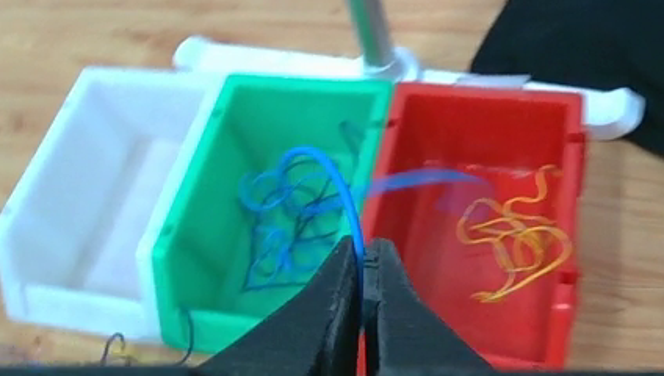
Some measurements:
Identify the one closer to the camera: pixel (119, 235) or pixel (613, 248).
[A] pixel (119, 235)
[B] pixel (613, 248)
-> [B]
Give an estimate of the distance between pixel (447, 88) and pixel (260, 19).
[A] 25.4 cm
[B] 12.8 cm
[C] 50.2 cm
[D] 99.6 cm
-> [A]
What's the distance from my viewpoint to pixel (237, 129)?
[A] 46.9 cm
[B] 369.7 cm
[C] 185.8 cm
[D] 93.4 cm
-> [A]
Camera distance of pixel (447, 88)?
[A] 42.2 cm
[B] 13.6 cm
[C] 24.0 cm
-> [A]
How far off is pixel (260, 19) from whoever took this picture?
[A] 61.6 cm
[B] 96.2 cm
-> [A]
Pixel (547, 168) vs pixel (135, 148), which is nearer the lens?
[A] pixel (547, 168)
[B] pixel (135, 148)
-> [A]
